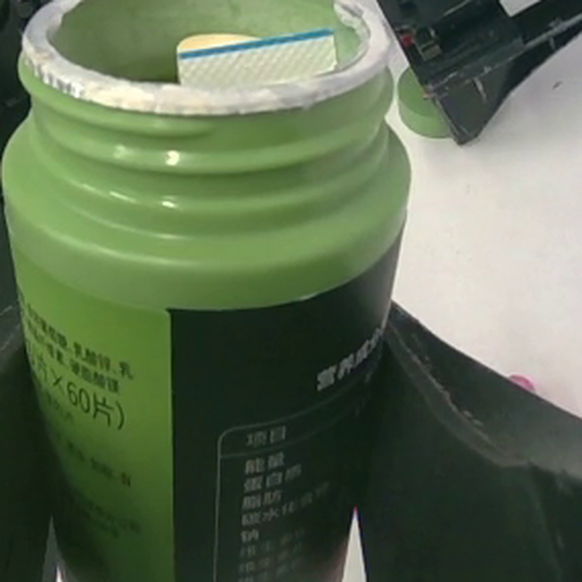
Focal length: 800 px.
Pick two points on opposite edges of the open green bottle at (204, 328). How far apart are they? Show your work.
True size ≈ 4.6 cm
Edges: (23, 328), (385, 328)
Size in pixels = 385 − 23 = 362 px
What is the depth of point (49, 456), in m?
0.111
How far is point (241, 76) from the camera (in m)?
0.101
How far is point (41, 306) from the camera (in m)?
0.093
